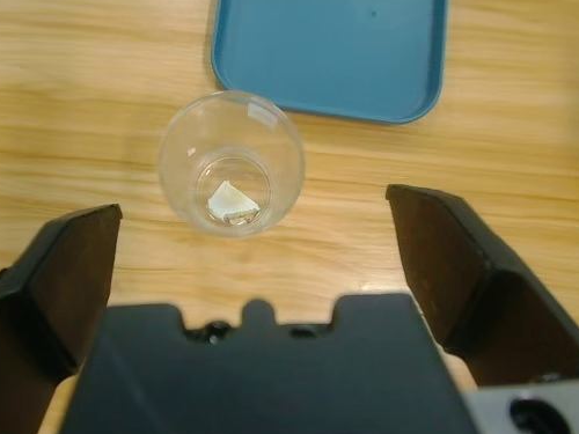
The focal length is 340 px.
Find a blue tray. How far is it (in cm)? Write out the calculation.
Location: (330, 16)
Edges: (217, 13), (444, 28)
Span in the image = √((444 - 217)² + (28 - 13)²) = 227 px
True span ≈ 17.1 cm
Depth = focal length × true span / span in the image = 340 × 17.1 / 227 = 25.6 cm
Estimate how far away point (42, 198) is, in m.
0.240
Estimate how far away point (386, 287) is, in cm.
24.6
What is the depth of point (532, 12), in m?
0.269
